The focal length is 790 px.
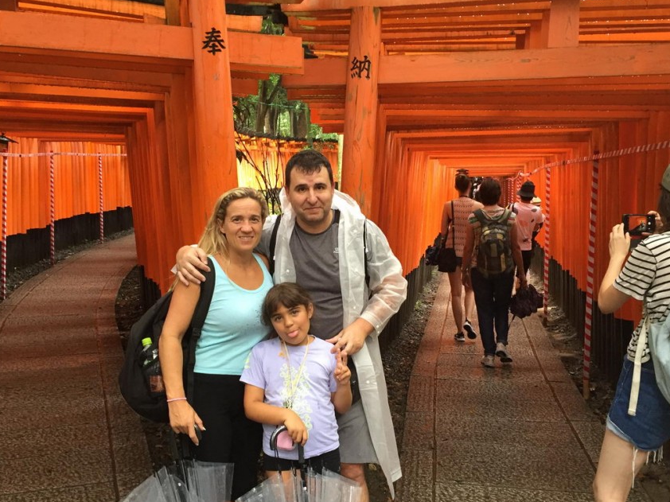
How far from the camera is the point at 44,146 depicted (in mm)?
17104

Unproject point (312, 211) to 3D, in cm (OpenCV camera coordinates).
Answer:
(-9, -16, 328)

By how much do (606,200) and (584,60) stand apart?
3422 millimetres

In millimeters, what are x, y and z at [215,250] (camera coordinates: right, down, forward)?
(-490, -3, 3247)

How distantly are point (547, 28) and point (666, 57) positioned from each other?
32.5 inches

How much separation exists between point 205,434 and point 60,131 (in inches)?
377

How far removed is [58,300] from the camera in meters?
12.5

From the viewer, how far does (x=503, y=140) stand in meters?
10.1

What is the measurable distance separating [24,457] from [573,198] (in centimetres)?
830

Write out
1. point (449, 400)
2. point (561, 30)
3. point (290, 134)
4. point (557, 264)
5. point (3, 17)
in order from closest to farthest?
point (3, 17), point (561, 30), point (449, 400), point (557, 264), point (290, 134)

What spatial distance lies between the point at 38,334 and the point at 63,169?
31.9 ft

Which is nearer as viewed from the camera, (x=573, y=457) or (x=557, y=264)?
(x=573, y=457)

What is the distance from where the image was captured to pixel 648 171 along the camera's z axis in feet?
20.8

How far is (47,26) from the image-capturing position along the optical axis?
426cm

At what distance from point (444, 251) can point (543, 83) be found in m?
4.25

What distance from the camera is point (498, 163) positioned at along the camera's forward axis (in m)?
18.6

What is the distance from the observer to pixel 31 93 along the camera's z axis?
6.57m

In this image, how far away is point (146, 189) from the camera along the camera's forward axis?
1094 centimetres

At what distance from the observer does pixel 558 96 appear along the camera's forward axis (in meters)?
6.13

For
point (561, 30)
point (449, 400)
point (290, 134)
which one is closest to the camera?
point (561, 30)

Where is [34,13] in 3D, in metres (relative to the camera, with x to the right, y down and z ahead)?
(-1.58, -1.25, 4.22)

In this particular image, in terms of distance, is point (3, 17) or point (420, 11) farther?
point (420, 11)

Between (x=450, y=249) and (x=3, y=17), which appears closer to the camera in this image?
(x=3, y=17)
